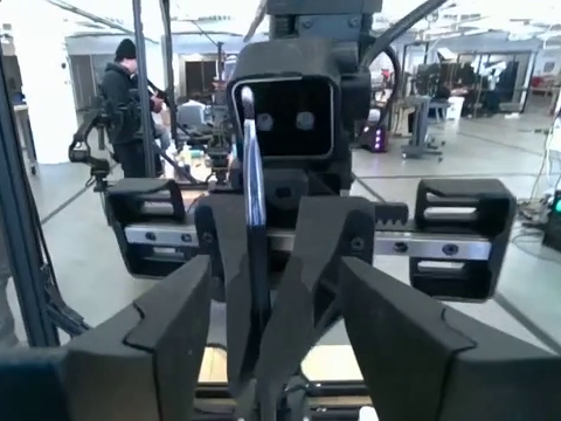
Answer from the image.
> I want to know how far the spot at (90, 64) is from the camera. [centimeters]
500.9 centimeters from the camera.
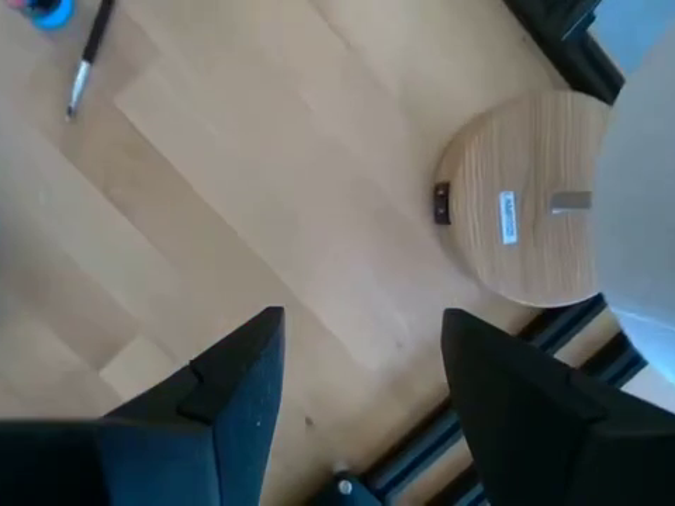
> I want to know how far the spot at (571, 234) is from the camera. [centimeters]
29.7 centimeters from the camera.
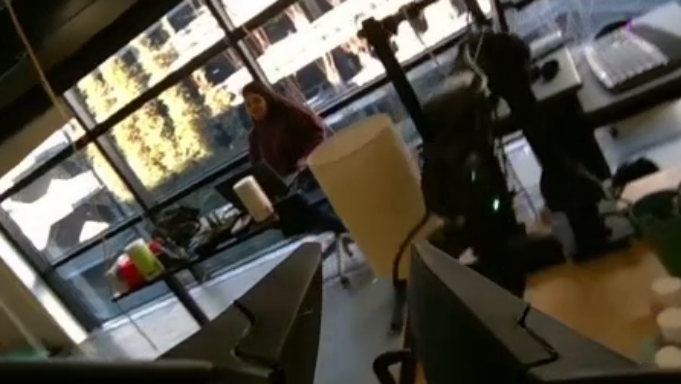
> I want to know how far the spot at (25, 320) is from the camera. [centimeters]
471.1 centimeters from the camera.
